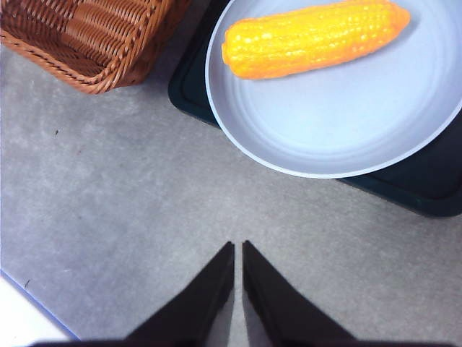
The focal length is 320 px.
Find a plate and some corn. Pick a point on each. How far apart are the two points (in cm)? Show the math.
Plate: pixel (346, 123), depth ≈ 25.3 cm
Corn: pixel (314, 37), depth ≈ 23.7 cm
Difference in the image plane ≈ 6.6 cm
Depth difference = 25.3 - 23.7 = 1.6 cm
Total distance = √(difference in the image plane² + depth difference²) = √(6.6² + 1.6²) = 6.8 cm
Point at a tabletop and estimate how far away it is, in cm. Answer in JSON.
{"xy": [131, 217], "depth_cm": 30.5}
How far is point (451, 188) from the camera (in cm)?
22.4
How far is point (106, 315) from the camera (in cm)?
29.1
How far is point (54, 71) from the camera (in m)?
0.292
